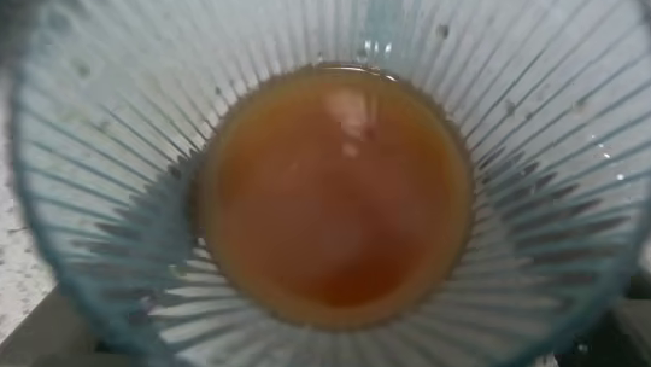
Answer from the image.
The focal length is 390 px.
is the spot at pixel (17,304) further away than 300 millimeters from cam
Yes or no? no
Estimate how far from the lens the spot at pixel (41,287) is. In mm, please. That's 146 millimeters.
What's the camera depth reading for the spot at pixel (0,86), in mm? Looks like 175 millimeters.
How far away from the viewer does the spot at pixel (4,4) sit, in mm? 182 millimeters, roughly.
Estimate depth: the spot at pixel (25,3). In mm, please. 188 millimeters.
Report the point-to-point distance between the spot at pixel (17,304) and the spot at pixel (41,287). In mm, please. About 10 millimeters.
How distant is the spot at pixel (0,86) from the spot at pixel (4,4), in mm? Approximately 41 millimeters.
